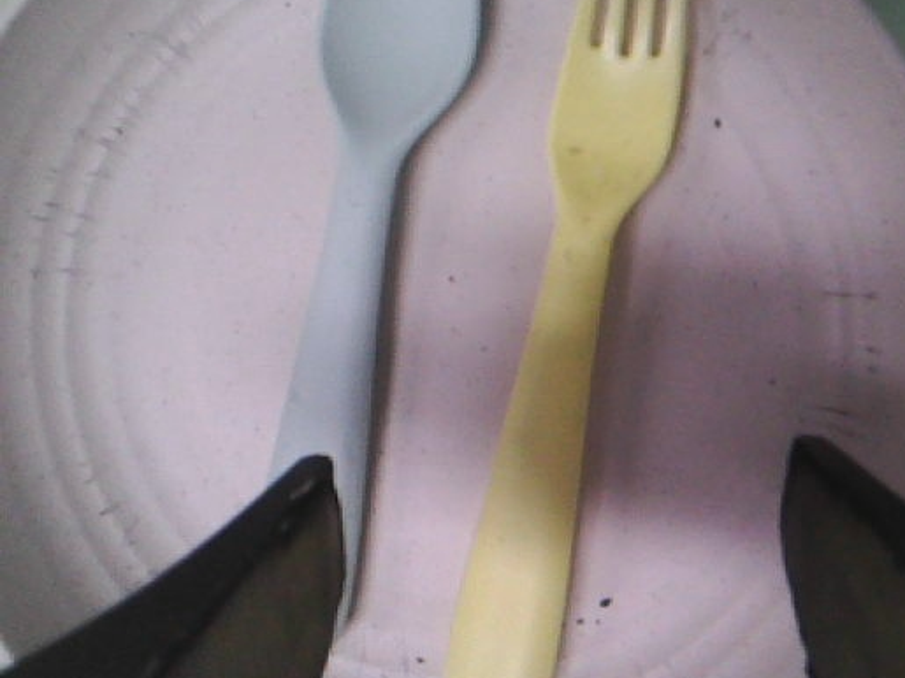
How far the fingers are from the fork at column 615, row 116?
Around 8.4 centimeters, I'd say.

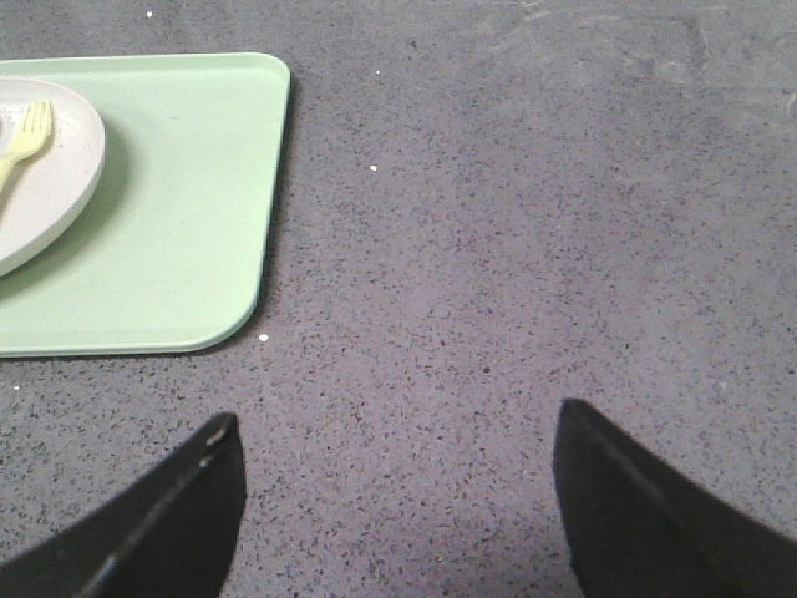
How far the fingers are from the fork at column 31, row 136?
Around 42.1 centimeters, I'd say.

